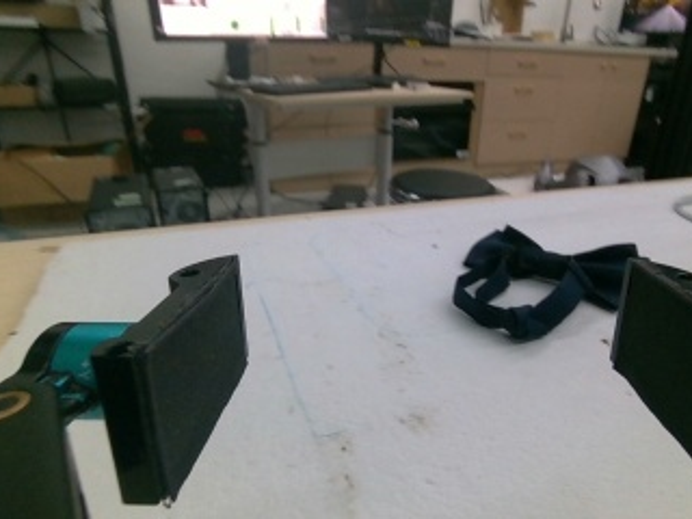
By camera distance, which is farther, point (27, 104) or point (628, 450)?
point (27, 104)

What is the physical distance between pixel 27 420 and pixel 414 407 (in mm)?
169

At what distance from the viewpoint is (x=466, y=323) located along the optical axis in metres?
0.271

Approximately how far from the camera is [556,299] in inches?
10.25

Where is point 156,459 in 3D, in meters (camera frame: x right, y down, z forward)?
(-0.026, 0.028, 0.068)

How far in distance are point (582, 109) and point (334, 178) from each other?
188.0 centimetres

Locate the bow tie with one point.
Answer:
[543,280]

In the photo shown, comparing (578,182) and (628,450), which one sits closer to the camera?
(628,450)

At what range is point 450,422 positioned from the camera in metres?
0.199

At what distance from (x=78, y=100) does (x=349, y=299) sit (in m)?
2.744

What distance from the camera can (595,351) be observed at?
0.243 m

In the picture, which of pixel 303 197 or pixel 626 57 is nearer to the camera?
pixel 303 197

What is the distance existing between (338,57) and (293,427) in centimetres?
254.6

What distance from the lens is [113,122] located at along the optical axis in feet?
9.096

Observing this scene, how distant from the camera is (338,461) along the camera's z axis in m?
0.182

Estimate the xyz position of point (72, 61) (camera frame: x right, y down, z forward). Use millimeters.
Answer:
(-1499, -1092, 2697)

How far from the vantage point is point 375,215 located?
1.455 ft

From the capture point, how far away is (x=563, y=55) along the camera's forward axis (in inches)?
116.32
